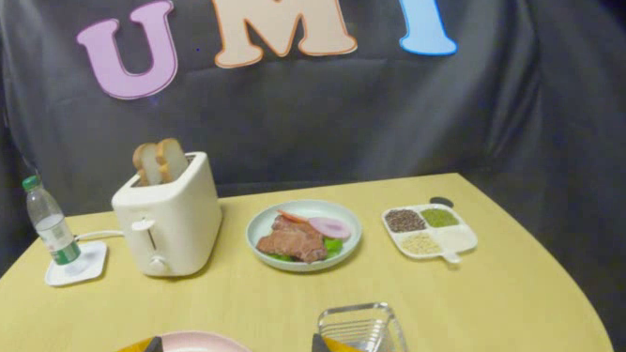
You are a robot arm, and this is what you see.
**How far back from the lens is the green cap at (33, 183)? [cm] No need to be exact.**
Approx. 37cm

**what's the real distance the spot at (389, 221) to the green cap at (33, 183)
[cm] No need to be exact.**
Approx. 65cm

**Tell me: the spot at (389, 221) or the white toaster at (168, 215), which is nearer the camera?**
The white toaster at (168, 215)

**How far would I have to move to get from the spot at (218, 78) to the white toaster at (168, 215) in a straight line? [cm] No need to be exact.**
Approx. 47cm

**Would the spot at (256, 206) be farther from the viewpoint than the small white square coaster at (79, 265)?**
Yes

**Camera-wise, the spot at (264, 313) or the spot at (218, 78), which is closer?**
The spot at (264, 313)

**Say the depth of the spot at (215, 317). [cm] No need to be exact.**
Approx. 36cm

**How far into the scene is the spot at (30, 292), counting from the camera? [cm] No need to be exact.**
Approx. 37cm

